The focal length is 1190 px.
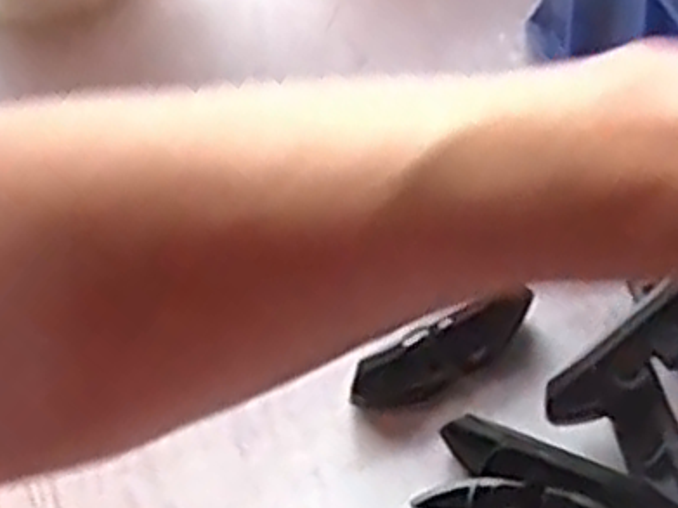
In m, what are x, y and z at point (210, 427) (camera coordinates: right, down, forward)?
(-0.044, 0.060, 0.408)

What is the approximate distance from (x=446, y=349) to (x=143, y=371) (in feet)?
0.473

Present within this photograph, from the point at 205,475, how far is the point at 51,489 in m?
0.051

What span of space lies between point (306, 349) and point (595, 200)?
0.088 metres

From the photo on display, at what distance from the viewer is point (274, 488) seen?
1.291 ft

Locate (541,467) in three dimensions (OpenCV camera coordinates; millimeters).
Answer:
(65, 68, 373)

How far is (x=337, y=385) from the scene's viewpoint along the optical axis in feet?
1.354

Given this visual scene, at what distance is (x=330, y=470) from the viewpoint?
15.54 inches

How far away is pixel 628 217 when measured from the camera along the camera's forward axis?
22.3 cm

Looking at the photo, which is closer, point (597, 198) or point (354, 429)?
point (597, 198)

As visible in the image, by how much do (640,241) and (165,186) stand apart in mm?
96

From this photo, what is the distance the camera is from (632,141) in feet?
0.731

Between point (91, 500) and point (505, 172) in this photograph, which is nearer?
point (505, 172)

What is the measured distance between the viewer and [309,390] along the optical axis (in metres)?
0.414

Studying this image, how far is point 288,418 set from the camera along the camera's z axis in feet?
1.344

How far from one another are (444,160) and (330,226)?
1.09 inches

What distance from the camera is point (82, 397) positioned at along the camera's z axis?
28.1cm

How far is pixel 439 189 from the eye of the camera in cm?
23.2

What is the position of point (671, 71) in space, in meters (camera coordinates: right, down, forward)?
(0.067, -0.037, 0.238)

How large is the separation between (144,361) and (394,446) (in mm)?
144
